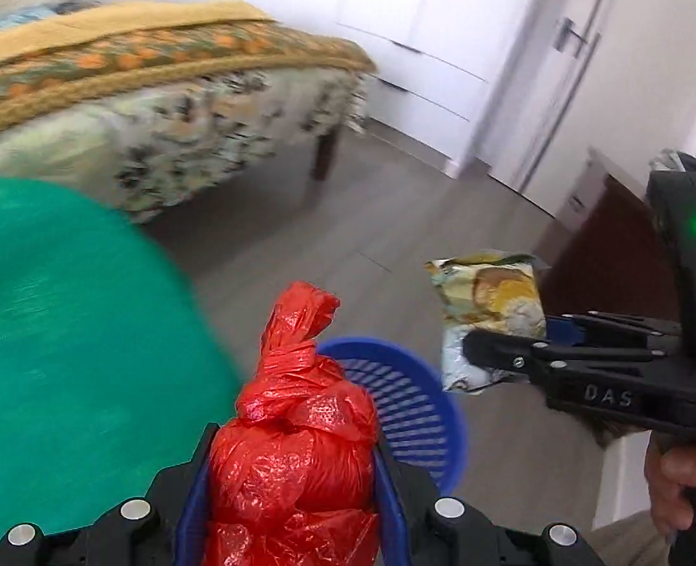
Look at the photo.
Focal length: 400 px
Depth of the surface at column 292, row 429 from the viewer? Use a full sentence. Along the camera's viewing axis, the surface at column 292, row 429 is 0.10 metres out.
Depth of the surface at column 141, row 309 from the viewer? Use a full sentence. Along the camera's viewing axis, the surface at column 141, row 309 is 0.20 metres out.
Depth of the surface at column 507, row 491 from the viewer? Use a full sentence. Along the camera's viewing axis, the surface at column 507, row 491 is 0.70 metres out.
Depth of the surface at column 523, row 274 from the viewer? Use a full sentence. Along the camera's viewing axis, the surface at column 523, row 274 is 0.21 metres out.
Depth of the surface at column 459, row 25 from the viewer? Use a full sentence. Along the camera's viewing axis, the surface at column 459, row 25 is 1.42 metres out.
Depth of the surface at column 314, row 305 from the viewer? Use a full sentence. Along the camera's viewing axis, the surface at column 314, row 305 is 0.13 metres out.
